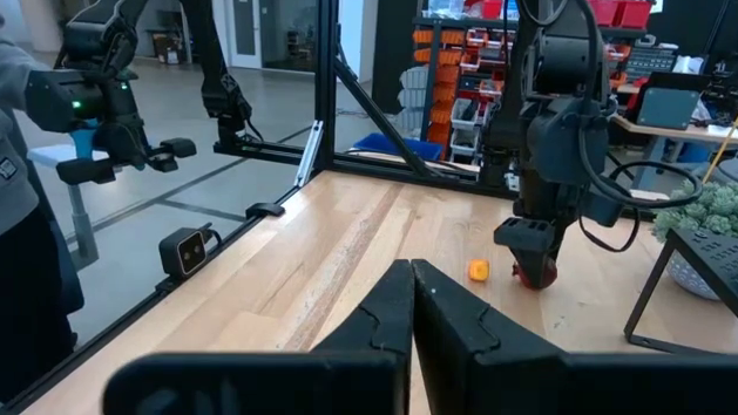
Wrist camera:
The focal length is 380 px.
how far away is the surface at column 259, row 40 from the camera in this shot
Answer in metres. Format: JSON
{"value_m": 5.113}
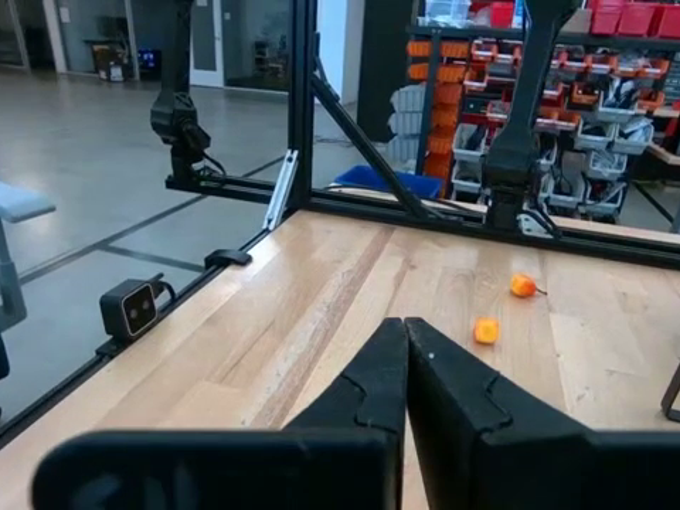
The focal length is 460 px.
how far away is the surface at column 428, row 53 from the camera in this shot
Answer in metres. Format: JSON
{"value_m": 2.685}
